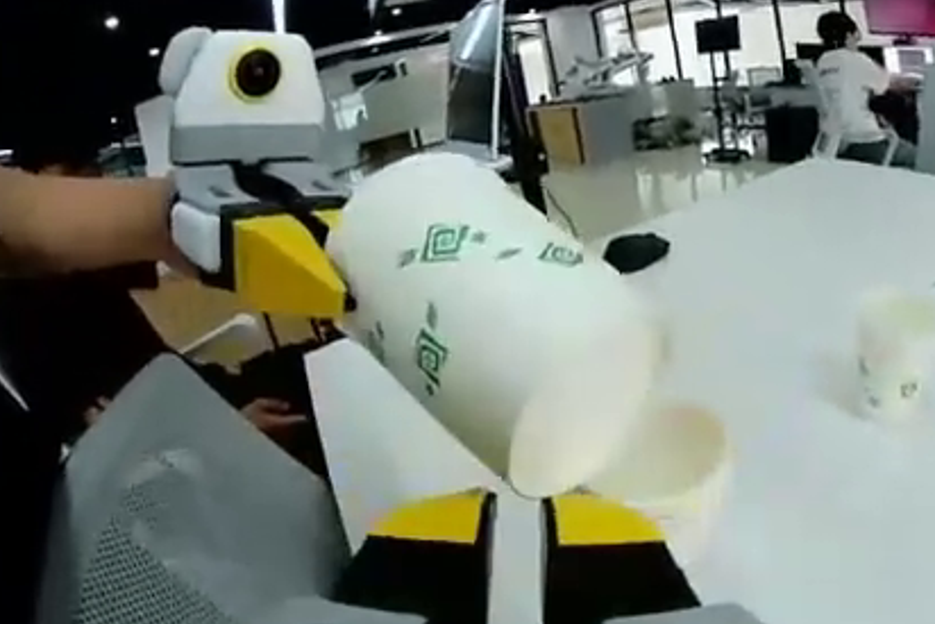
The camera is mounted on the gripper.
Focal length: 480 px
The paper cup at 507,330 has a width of 5.3cm.
